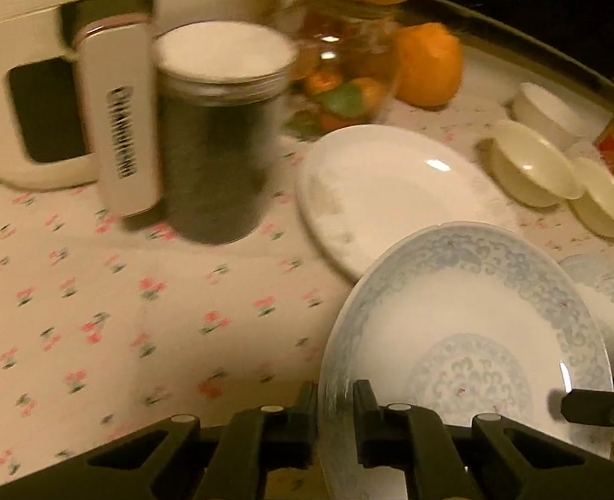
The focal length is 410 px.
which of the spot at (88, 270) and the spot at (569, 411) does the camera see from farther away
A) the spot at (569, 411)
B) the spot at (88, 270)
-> B)
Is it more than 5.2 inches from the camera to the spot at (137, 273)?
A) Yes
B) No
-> A)
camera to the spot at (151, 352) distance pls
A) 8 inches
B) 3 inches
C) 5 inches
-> A)
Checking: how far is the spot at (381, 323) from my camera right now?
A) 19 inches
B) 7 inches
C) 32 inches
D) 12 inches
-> B)
